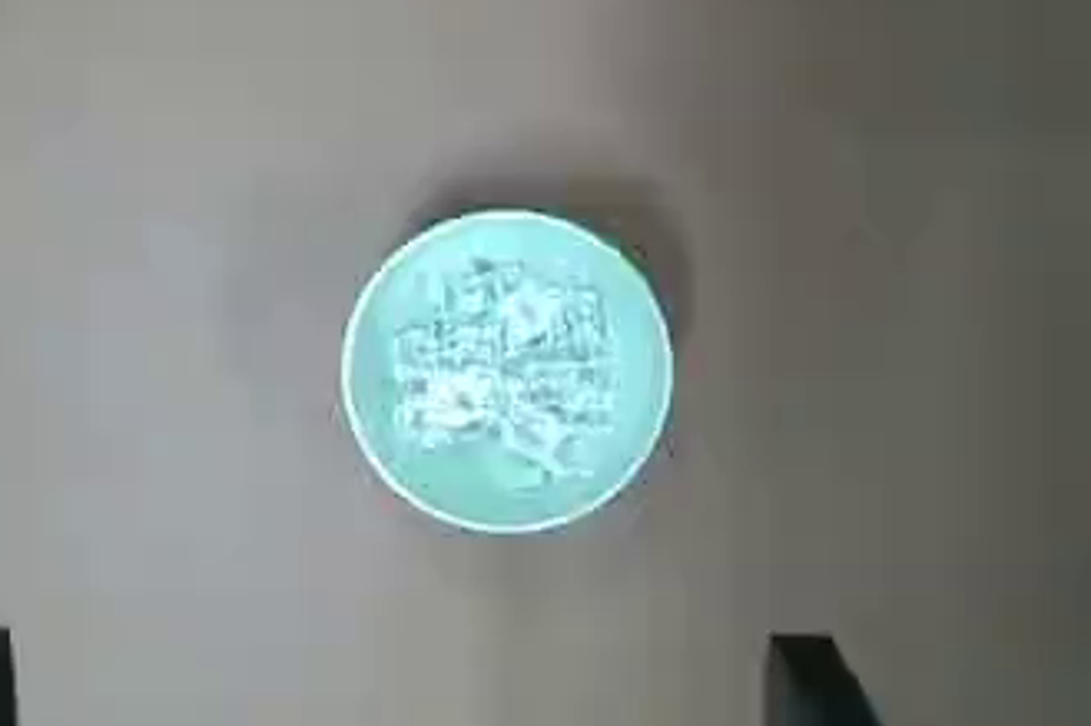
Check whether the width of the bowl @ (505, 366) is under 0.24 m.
yep
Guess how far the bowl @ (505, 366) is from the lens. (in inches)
About 22.2 in.
